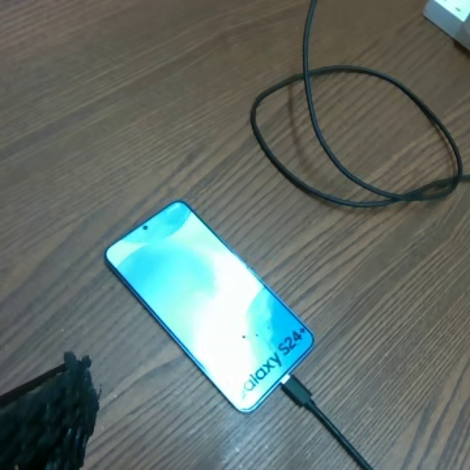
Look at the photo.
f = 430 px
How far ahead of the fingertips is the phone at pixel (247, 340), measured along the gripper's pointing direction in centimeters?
17.0 centimetres along the approach axis.
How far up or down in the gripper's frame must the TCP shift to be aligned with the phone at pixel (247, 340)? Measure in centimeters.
It's 12.9 centimetres down in the gripper's frame.
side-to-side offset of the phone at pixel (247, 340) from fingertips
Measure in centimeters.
It comes to 3.7 centimetres to the left.
